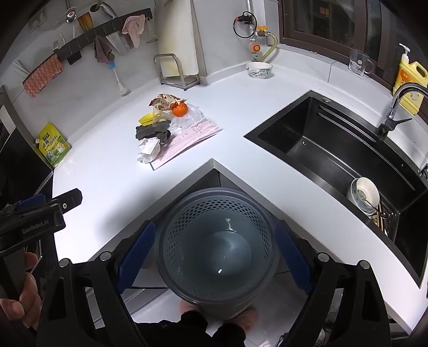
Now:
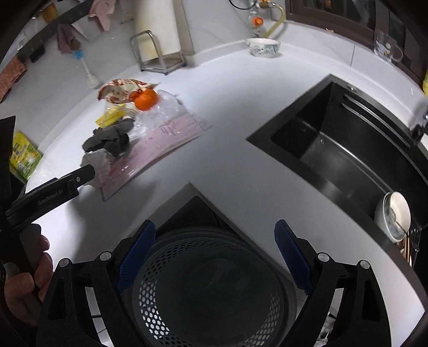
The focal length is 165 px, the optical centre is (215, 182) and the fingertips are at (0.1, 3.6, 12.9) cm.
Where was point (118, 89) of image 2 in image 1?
[163, 100]
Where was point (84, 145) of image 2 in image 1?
[139, 134]
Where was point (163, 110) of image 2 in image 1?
[192, 117]
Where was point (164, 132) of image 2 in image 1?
[194, 131]
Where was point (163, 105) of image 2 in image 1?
[192, 114]
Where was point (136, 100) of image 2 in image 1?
[174, 109]
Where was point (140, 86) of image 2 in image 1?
[176, 100]
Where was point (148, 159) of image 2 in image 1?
[185, 145]
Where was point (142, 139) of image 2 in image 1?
[179, 134]
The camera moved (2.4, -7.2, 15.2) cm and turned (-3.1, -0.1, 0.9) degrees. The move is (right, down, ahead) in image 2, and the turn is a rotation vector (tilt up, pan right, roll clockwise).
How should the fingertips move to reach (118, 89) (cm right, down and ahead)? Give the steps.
In image 1: (163, 100)
Lens distortion: too large to triangulate
Depth ≈ 20.0 cm
Right of the camera ≈ -15.6 cm
Down from the camera ≈ -15.1 cm
From the fingertips = (right, down, depth) − fingertips = (-15.6, -15.1, 20.0) − (0.1, 3.6, 12.9) = (-15.7, -18.7, 7.1) cm
Between the fingers? no
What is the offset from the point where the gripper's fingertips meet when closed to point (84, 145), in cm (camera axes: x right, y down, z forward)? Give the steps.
In image 1: (139, 134)
Lens distortion: too large to triangulate
Depth ≈ 19.6 cm
Right of the camera ≈ -20.6 cm
Down from the camera ≈ -5.9 cm
From the fingertips = (right, down, depth) − fingertips = (-20.6, -5.9, 19.6) − (0.1, 3.6, 12.9) = (-20.7, -9.5, 6.7) cm
Between the fingers? no
